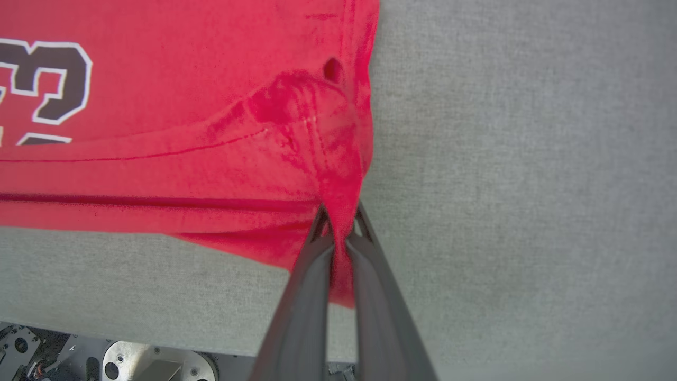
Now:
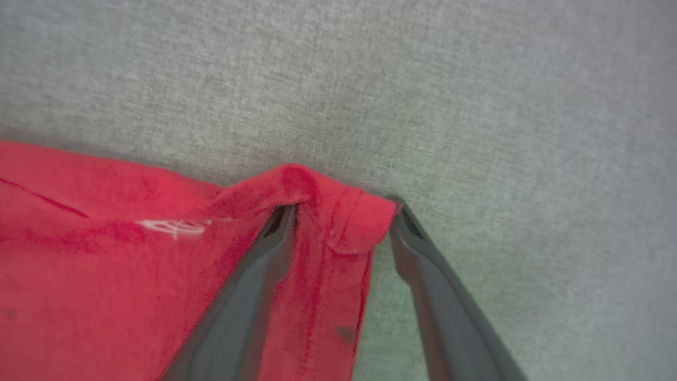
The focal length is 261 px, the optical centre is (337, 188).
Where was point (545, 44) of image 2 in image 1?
out of view
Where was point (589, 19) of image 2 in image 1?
out of view
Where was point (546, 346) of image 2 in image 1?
out of view
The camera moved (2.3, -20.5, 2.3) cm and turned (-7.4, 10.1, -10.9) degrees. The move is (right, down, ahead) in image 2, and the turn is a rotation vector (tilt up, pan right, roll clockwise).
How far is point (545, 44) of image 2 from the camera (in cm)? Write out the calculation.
Match in image 1: out of view, so can't triangulate
Estimated depth ≈ 9.6 cm
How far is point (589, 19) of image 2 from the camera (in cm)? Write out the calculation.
Match in image 1: out of view, so can't triangulate
Estimated depth ≈ 10.0 cm
